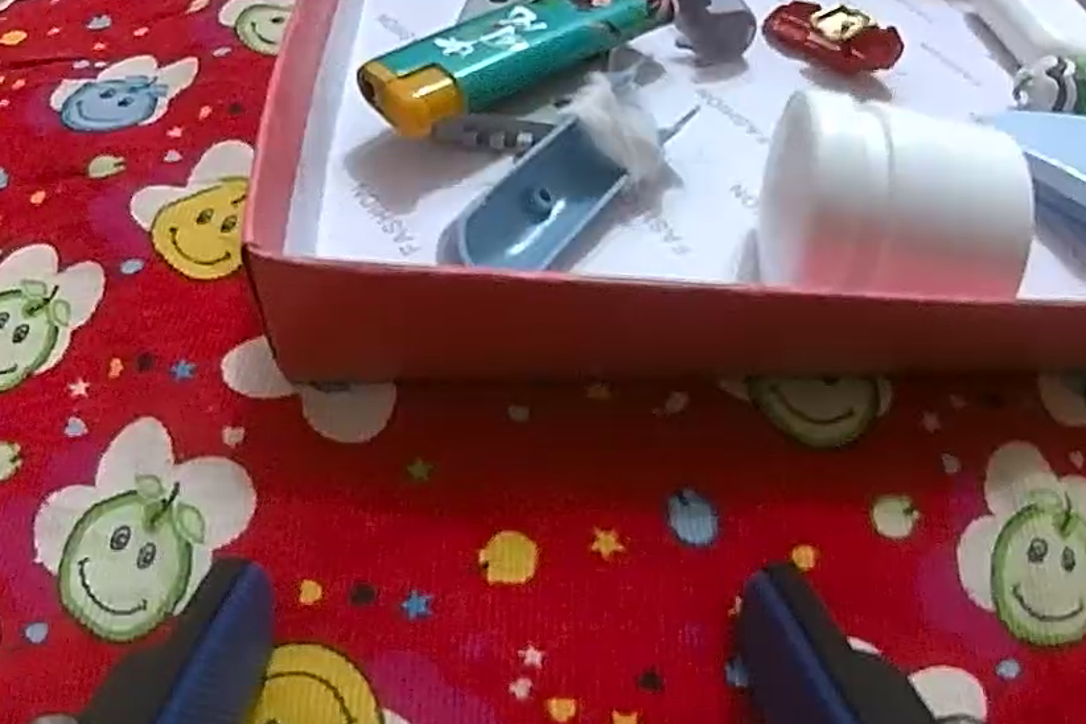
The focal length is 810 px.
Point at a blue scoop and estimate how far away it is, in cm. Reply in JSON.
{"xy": [535, 213], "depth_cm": 15.3}
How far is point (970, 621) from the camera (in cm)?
11.5
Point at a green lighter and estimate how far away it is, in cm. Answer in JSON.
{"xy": [522, 41], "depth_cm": 16.4}
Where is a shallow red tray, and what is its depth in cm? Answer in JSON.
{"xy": [799, 325], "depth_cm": 12.0}
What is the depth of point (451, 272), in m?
0.112
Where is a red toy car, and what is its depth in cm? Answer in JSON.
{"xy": [832, 35], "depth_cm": 18.8}
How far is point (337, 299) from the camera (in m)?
0.118
